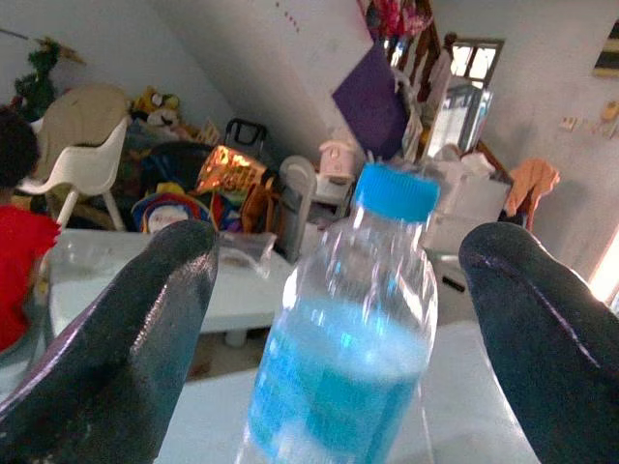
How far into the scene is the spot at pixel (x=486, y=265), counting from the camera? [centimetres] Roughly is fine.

9

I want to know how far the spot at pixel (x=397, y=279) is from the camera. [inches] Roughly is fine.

5

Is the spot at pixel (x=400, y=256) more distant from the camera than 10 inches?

nope

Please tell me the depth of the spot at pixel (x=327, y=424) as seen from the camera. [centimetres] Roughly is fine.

13

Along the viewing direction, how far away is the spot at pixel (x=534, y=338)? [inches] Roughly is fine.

3

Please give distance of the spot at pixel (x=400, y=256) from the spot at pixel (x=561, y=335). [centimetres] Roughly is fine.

7

